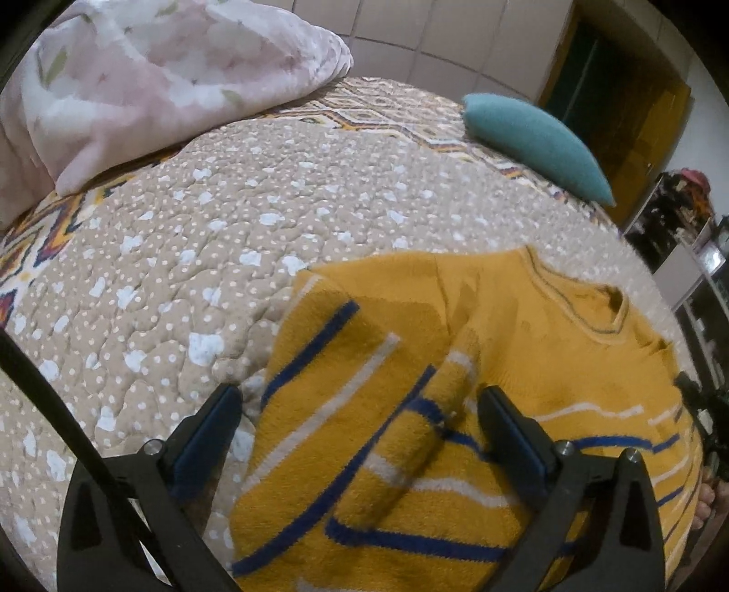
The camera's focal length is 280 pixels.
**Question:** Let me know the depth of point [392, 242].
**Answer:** I'd say 7.2 inches.

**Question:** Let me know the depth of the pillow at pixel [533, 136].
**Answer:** I'd say 16.9 inches.

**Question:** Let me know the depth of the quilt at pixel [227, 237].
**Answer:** I'd say 5.9 inches.

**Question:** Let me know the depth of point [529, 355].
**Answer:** I'd say 5.2 inches.

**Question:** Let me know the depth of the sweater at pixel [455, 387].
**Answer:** I'd say 3.8 inches.

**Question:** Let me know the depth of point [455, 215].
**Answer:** I'd say 9.1 inches.

